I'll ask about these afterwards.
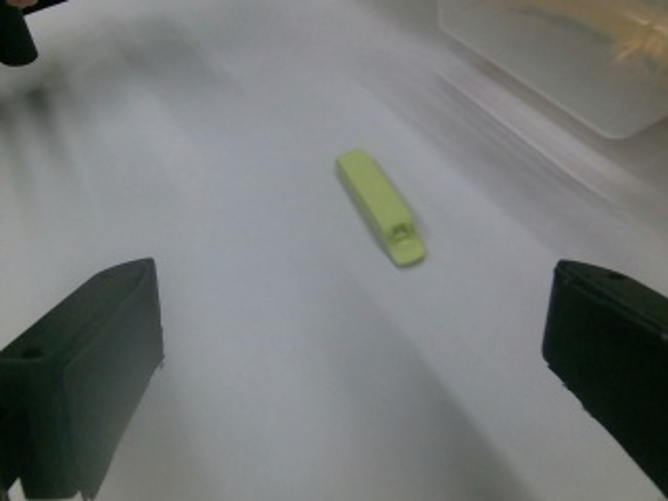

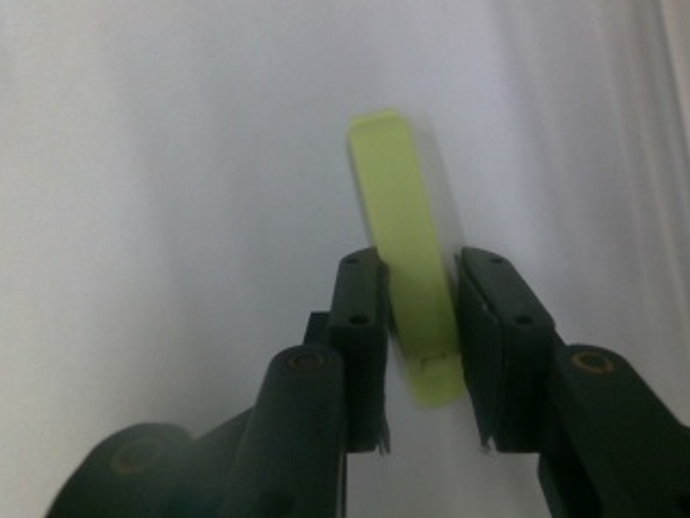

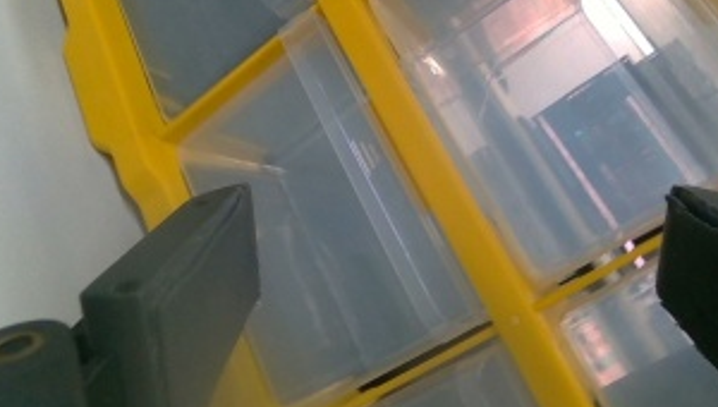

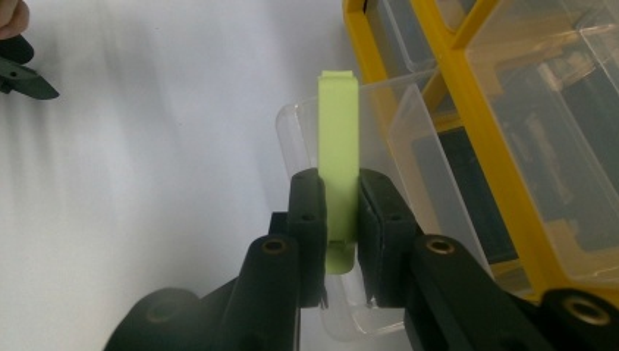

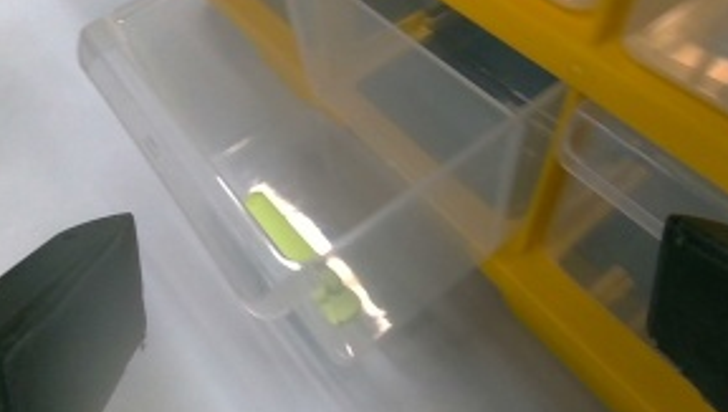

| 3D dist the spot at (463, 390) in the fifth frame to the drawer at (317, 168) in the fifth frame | 0.12m |
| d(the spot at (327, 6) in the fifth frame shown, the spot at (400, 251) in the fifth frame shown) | 0.10m |
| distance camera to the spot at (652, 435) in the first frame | 0.07m |
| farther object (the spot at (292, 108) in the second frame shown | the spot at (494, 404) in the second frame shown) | The spot at (292, 108) in the second frame shown |
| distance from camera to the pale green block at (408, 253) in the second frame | 0.09m |
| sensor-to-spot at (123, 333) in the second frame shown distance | 0.12m |
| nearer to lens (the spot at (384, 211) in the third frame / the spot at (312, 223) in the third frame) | The spot at (384, 211) in the third frame |
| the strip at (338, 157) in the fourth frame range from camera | 0.09m |
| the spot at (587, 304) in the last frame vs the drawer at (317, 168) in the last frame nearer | The spot at (587, 304) in the last frame |
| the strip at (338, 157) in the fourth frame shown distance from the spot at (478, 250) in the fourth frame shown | 0.10m |
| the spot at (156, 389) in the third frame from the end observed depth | 0.07m |
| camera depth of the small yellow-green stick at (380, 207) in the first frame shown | 0.19m |
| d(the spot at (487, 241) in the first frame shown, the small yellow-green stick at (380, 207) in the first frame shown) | 0.04m |
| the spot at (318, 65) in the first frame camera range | 0.27m |
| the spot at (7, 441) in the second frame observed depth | 0.13m |
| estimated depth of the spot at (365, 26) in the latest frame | 0.18m |
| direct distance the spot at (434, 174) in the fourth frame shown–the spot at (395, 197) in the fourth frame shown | 0.11m |
